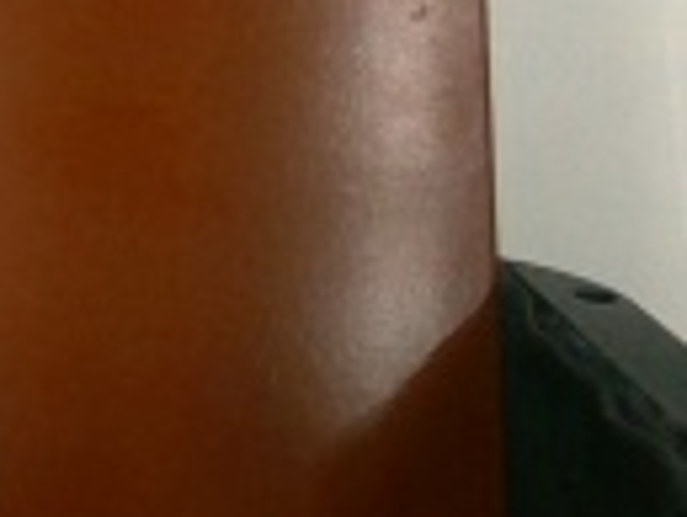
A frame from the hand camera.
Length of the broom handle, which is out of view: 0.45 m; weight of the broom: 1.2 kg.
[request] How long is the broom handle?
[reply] The broom handle is 0.45 m long.
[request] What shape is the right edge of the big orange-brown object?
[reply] Its right edge is nearly straight and runs up and down.
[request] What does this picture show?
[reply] It is a blurry close-up of a smooth, shiny orange-brown surface, with a dark part at the lower right and a pale background behind it.
[request] How far is the spot at pixel column 77, row 359 located from the point at column 205, row 194? Answer in cm. Just the number.
[reply] 1.5
[request] From where this photo was taken, how far away is the point at column 205, row 194? Answer in cm. Just the number.
[reply] 8.3
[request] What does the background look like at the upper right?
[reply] It is a plain, pale grey-white area.
